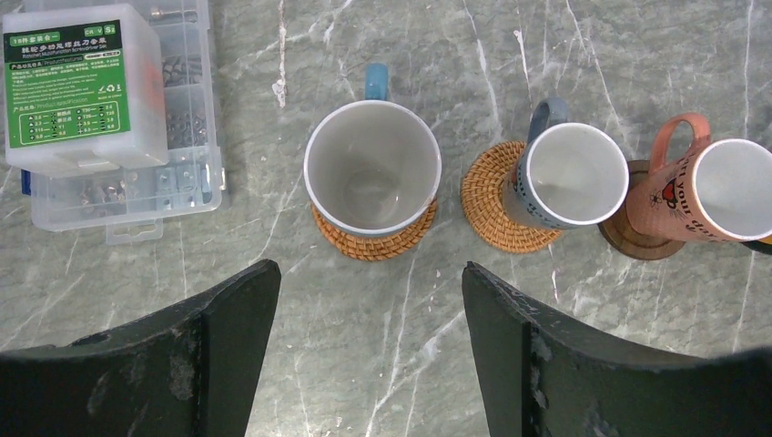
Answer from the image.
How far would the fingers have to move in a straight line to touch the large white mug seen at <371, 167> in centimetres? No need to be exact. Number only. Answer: 20
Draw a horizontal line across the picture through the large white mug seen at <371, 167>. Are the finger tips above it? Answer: no
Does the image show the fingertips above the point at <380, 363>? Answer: yes
